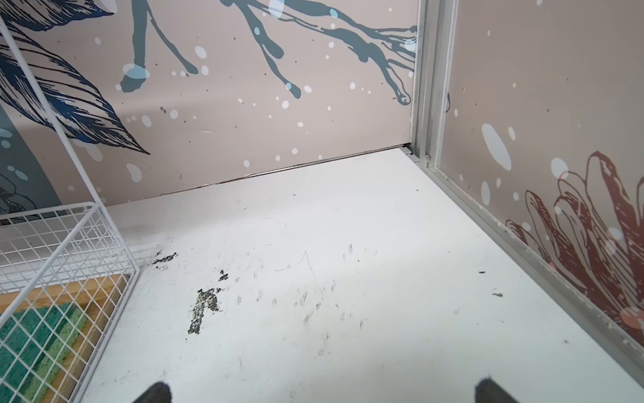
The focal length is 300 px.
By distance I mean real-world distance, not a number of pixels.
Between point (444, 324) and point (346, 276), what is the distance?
9.1 centimetres

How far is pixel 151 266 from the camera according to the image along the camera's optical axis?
1.048 feet

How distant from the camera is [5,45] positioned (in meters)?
0.374

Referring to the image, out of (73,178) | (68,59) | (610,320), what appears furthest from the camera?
(73,178)

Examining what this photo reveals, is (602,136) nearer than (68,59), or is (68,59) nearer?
(602,136)

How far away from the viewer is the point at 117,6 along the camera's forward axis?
37.8 cm

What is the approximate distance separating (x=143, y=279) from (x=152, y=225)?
0.314 ft

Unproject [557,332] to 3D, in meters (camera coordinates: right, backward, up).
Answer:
(0.173, -0.217, -0.090)

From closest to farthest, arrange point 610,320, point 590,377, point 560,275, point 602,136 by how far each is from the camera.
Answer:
point 590,377 < point 602,136 < point 610,320 < point 560,275

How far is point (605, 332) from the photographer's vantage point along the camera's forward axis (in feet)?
0.865

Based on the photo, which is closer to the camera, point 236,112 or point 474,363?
point 474,363

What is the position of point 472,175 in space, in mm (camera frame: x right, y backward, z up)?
(211, -428, 33)

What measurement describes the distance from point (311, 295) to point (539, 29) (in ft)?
1.014

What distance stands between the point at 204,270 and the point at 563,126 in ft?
1.193

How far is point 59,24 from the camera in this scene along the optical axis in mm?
375

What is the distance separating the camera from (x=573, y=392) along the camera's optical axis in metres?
0.185

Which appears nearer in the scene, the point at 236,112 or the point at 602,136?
the point at 602,136

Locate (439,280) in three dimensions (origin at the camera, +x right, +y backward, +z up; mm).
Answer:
(104, -267, -66)

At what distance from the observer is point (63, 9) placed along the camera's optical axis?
369 mm

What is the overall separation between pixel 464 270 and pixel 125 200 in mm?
483

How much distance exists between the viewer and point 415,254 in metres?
0.297

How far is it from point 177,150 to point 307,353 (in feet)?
1.187

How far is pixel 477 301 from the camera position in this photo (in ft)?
0.806
